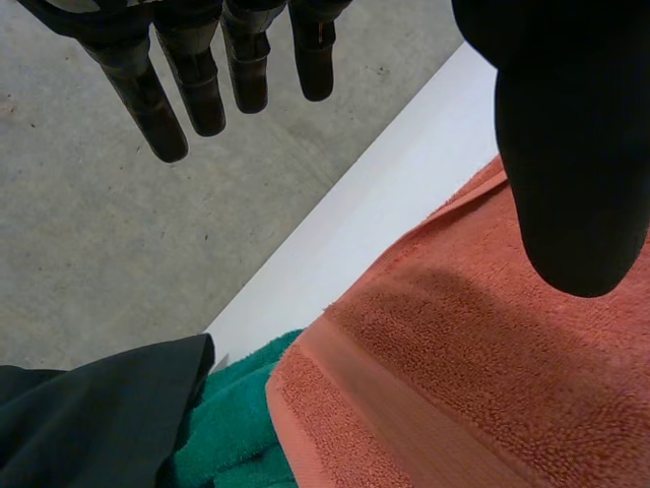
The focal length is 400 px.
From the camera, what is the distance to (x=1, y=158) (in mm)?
535

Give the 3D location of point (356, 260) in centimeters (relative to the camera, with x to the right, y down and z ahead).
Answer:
(3.1, 1.4, 40.5)

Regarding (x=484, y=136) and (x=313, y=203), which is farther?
(x=313, y=203)

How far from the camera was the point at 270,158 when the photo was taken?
65.8 centimetres

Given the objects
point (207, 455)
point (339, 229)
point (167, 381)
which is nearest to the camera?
point (207, 455)

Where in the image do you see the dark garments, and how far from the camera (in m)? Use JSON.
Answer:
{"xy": [90, 417], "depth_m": 0.307}

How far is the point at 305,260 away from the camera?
1.718 feet

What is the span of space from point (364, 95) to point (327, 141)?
4.22 inches

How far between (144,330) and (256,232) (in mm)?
235

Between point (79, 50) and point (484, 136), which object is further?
point (79, 50)

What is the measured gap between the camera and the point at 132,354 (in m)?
0.387

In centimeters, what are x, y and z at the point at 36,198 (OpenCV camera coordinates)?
(-40.7, -6.8, 55.4)

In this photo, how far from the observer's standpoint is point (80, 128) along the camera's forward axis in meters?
0.561

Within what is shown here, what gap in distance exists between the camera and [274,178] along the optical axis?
26.18 inches

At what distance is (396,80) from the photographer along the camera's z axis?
2.346 ft

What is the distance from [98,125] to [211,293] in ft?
0.983

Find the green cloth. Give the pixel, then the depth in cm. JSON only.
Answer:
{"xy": [239, 417], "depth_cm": 29.6}

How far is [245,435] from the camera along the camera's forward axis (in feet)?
0.922

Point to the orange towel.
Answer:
[456, 386]

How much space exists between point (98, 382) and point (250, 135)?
432 mm
